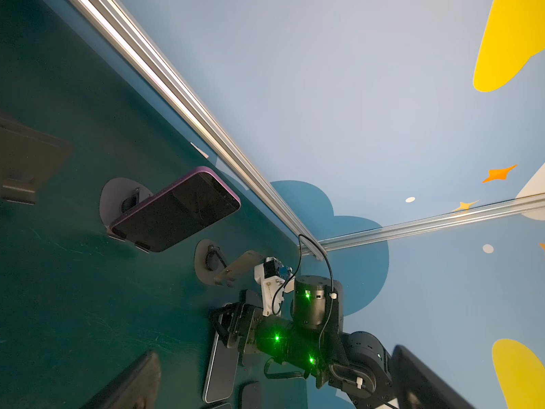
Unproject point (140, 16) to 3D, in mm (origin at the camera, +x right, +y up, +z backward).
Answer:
(-167, 220, -315)

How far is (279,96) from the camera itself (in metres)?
0.404

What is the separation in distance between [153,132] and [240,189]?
0.817ft

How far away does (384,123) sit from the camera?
1.476 ft

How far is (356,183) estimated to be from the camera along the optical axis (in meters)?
0.599

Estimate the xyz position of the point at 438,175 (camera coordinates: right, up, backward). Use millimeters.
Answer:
(414, 65, -573)

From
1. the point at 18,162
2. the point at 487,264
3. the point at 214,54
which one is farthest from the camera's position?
the point at 487,264

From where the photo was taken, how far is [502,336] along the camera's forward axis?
0.571 m

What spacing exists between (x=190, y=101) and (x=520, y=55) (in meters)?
0.489

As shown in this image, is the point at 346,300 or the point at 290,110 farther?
the point at 346,300

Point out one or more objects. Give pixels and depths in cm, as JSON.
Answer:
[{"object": "silver-edged phone", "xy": [221, 368], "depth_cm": 38.0}, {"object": "empty grey stand", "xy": [232, 264], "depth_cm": 37.6}, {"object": "purple-edged phone", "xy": [179, 208], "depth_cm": 25.6}]

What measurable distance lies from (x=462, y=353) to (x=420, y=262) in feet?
0.809

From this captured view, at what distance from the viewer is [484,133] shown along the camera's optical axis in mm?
470

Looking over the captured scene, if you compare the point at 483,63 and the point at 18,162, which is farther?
the point at 483,63

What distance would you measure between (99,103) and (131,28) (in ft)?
0.326

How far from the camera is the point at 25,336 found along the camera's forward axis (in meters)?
0.197

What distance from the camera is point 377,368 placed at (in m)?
0.262

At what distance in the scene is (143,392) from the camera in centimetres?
7.3
